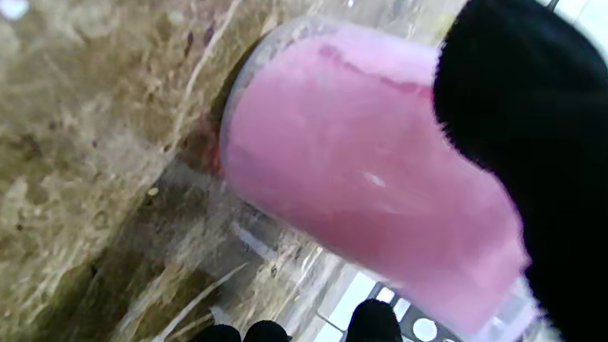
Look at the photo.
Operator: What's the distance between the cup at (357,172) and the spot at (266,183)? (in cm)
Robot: 2.6 cm
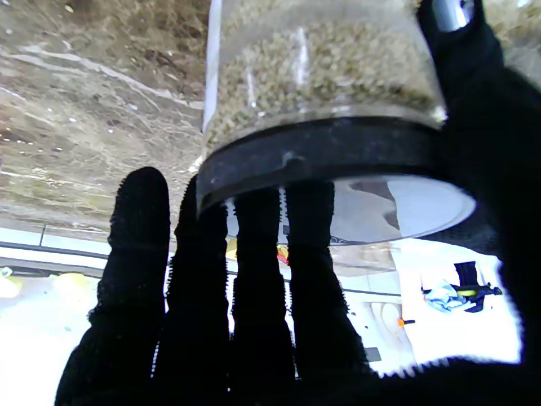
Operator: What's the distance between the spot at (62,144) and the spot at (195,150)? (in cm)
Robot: 9.6 cm
